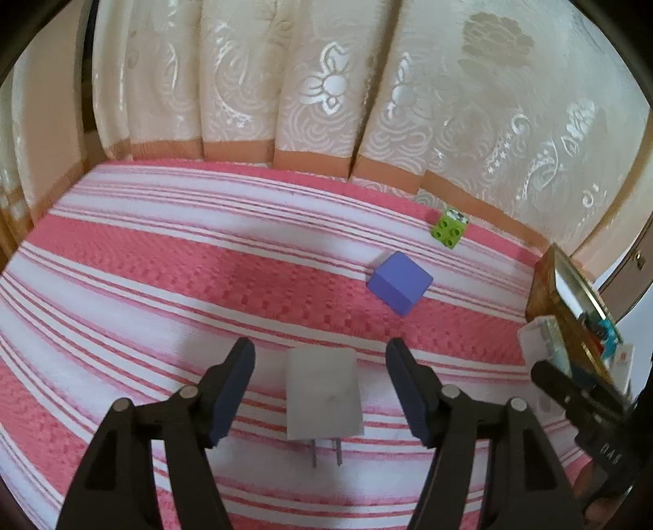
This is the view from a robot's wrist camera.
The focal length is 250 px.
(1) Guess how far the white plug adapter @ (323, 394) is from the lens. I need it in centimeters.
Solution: ~11.0cm
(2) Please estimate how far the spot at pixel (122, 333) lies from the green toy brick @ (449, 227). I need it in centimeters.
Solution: ~31.2cm
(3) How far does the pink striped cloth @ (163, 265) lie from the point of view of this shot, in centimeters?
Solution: ~16.5cm
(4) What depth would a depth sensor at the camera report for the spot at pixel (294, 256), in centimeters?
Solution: ~19.7cm
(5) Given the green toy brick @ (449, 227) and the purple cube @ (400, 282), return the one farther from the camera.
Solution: the green toy brick
